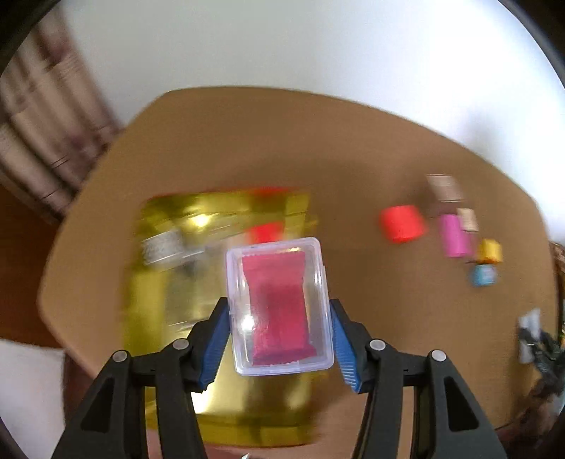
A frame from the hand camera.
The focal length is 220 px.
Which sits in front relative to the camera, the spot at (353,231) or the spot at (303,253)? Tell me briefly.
Going with the spot at (303,253).

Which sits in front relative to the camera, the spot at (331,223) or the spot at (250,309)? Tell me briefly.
Going with the spot at (250,309).

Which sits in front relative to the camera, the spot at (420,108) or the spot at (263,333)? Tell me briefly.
Going with the spot at (263,333).

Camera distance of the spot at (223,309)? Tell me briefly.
Roughly 105 mm from the viewpoint.

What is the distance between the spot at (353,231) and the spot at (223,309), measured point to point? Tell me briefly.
That's roughly 193 mm.

